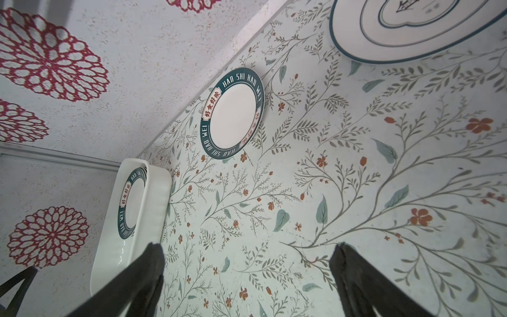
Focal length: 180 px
Question: How far ahead along the tool axis is the ringed plate at <411, 27> from the TCP in meters? No need to be exact. Just the number.
Answer: 0.17

Question: Would a move to the left bring the gripper in line with the ringed plate at <411, 27>? (Y/N)
Answer: N

Question: Vertical misalignment, gripper frame, to the ringed plate at <411, 27>: how much and which way in meters? No need to be exact.
Answer: up: 0.12

